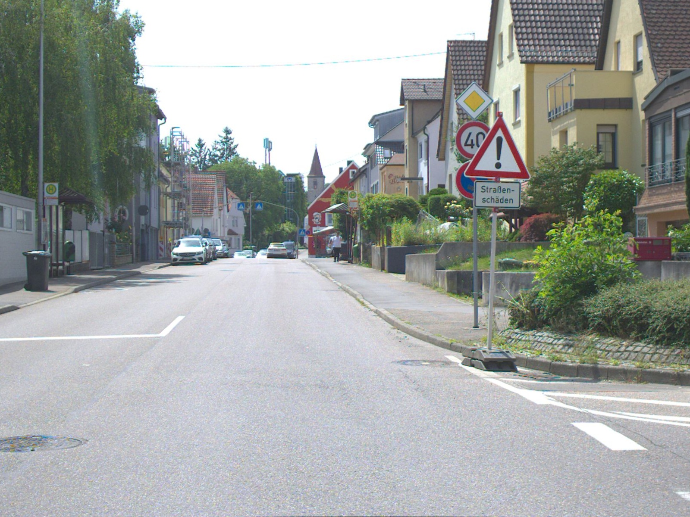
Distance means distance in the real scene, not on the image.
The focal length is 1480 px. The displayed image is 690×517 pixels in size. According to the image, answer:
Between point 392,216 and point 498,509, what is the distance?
61.0 m

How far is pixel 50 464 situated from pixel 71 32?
41785 mm

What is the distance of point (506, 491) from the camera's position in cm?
868

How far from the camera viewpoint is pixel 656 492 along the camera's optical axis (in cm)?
860

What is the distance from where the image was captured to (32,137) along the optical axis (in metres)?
48.8

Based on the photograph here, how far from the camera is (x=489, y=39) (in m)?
77.0

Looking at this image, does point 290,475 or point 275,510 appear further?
point 290,475

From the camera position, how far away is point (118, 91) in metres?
52.4

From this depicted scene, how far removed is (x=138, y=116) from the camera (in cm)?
5229

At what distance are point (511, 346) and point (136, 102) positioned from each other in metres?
35.9

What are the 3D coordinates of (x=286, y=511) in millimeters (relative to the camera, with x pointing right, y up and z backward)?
(-317, -1351, -7958)

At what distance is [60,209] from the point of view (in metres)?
49.2

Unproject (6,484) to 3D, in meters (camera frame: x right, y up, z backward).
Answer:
(-2.03, -1.34, -8.89)

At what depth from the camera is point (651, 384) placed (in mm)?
15571

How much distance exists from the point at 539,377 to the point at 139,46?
4503 centimetres

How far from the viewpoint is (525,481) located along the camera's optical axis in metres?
9.03

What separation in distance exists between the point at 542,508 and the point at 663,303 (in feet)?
29.3

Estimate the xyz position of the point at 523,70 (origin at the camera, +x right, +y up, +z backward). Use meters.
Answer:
(7.33, 7.68, -60.47)

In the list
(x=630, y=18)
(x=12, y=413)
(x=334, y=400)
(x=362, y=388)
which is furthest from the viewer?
(x=630, y=18)

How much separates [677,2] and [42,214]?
20.8 meters

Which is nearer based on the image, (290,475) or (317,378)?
(290,475)

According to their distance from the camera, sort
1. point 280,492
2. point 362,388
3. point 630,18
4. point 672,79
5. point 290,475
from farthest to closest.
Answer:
point 630,18, point 672,79, point 362,388, point 290,475, point 280,492

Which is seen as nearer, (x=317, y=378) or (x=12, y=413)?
(x=12, y=413)
